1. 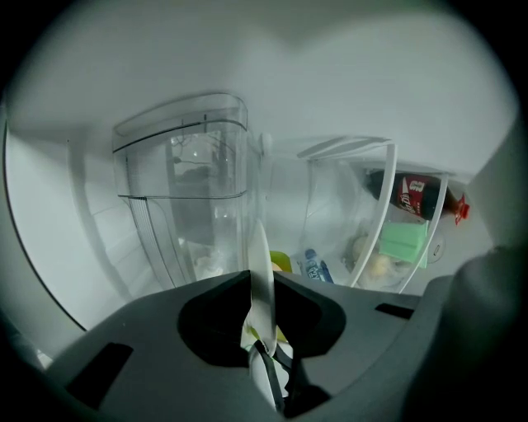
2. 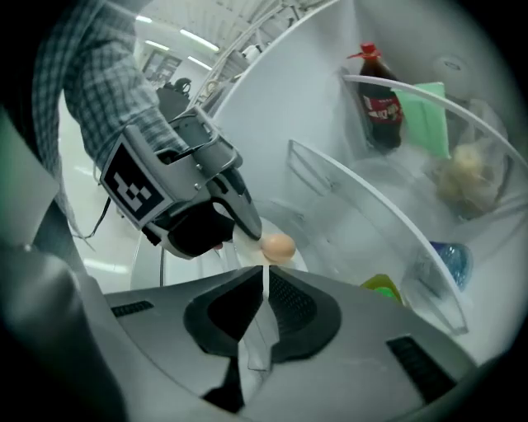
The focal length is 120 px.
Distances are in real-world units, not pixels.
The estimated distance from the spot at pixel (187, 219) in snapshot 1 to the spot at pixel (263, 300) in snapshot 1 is 8.9 cm.
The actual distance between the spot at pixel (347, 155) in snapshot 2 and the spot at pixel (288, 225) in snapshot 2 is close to 30.6 cm.
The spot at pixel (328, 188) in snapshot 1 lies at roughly 38.6 cm from the camera.
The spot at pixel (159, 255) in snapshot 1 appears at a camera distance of 10.4 cm.
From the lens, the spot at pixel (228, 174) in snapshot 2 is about 14.1 cm away.
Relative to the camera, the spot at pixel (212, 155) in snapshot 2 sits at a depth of 9.9 cm.
